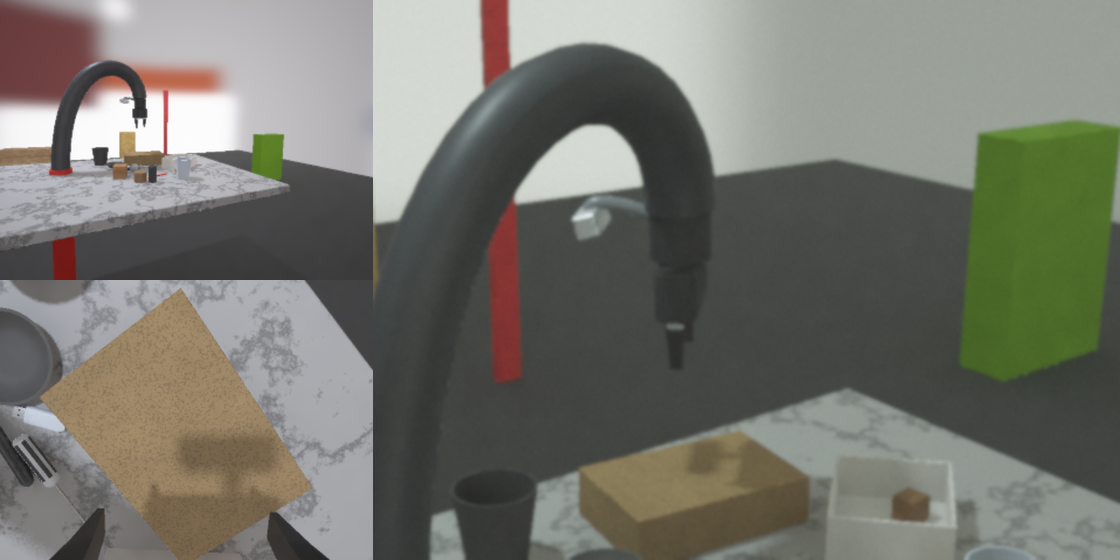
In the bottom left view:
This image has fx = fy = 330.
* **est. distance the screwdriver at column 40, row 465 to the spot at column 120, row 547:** 13.4 cm
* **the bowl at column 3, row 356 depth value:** 30.5 cm
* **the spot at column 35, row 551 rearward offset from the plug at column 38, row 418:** 5.0 cm
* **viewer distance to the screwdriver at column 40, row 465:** 32.4 cm
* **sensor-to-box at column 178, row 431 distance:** 28.6 cm
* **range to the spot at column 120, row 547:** 37.8 cm
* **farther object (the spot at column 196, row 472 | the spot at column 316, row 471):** The spot at column 316, row 471
